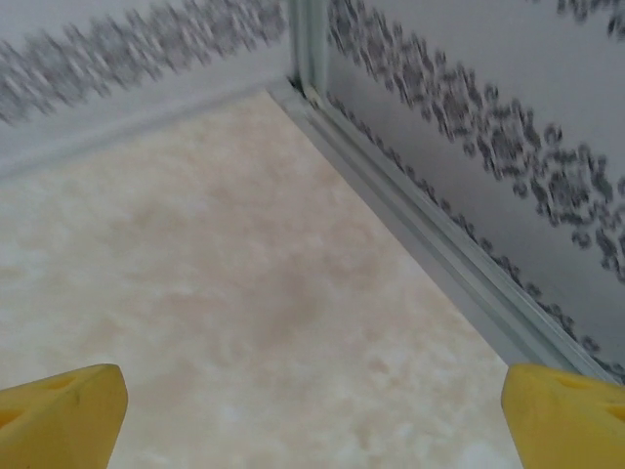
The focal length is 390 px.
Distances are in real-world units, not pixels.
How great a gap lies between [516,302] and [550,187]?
0.10 meters

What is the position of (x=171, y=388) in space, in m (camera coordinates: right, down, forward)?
(-0.101, 0.107, 0.272)

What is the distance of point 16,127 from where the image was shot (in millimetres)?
403

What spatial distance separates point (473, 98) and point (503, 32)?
0.06 m

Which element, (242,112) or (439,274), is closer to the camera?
(439,274)

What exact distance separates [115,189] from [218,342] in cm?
20.7

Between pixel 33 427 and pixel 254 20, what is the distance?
48.7 centimetres

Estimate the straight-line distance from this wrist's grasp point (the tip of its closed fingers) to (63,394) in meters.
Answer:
0.05

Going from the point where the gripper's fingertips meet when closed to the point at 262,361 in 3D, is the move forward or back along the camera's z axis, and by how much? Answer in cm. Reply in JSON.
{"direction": "forward", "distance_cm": 18.9}

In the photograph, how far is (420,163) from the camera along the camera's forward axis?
1.376 feet

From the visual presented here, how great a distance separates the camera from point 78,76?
401 mm

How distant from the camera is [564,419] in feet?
0.24

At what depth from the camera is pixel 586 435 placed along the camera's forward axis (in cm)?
6.7

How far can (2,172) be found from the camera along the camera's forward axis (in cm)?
40.6

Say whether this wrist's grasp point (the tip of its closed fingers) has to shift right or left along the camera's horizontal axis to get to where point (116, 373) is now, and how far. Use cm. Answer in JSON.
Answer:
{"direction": "left", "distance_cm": 4.8}

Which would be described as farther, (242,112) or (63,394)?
(242,112)

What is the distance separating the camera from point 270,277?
32.4 centimetres

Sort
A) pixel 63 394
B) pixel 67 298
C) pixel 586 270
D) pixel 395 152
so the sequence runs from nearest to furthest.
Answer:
pixel 63 394 < pixel 586 270 < pixel 67 298 < pixel 395 152

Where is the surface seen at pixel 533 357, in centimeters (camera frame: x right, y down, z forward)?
(16.9, 9.0, 29.0)

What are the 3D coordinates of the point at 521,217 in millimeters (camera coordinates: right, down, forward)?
(179, -18, 327)

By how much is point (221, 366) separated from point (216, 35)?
372mm

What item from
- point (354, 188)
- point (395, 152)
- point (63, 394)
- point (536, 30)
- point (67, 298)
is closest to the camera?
point (63, 394)

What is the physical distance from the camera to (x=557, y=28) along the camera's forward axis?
240 mm

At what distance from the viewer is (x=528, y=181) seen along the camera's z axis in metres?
0.30

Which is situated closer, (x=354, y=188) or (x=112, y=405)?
(x=112, y=405)

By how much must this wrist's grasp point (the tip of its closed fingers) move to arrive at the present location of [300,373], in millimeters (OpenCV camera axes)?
(-10, 62, 183)

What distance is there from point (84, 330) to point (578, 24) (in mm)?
400
